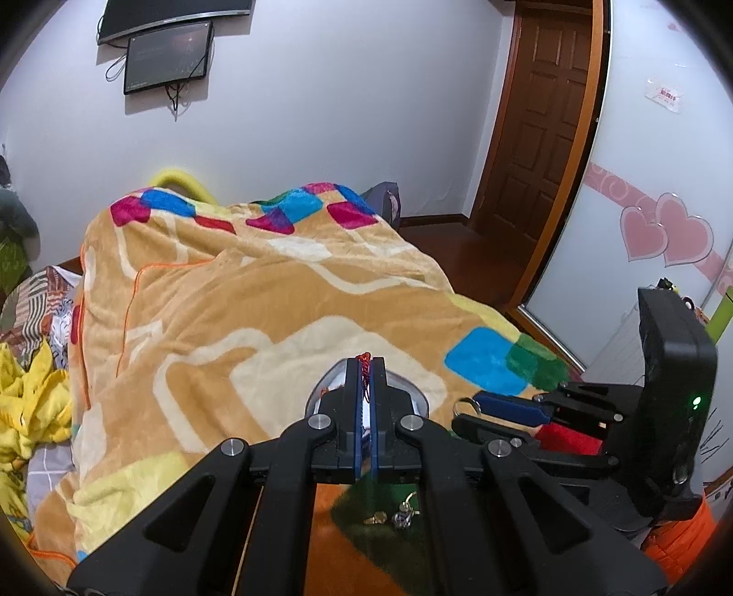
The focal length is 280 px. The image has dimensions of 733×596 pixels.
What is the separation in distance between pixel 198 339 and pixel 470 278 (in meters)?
1.573

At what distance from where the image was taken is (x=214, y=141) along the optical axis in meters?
1.018

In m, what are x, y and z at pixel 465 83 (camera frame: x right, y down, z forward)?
(0.661, -1.419, 1.405)

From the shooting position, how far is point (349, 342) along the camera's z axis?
0.308 m

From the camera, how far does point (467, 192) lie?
6.814 ft

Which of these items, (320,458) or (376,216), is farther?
(376,216)

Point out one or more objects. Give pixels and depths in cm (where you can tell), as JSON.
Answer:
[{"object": "purple heart-shaped box", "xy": [419, 398]}, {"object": "door", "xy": [541, 138], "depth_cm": 136.2}, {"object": "red cord", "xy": [365, 361]}, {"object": "patchwork blanket", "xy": [229, 312], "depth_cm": 29.0}]

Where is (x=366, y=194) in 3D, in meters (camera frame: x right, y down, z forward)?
(-0.001, -0.559, 1.491)

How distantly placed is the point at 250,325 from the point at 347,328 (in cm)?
10.9

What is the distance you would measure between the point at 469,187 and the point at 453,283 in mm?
997

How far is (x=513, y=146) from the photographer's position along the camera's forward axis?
1.570m

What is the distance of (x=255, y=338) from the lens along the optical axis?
0.281m

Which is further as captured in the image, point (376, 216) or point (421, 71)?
point (421, 71)

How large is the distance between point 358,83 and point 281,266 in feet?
4.360

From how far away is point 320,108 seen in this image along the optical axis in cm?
117.1

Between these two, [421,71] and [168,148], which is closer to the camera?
[168,148]

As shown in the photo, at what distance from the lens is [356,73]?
1.115 metres

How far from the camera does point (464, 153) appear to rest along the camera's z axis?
5.907 ft
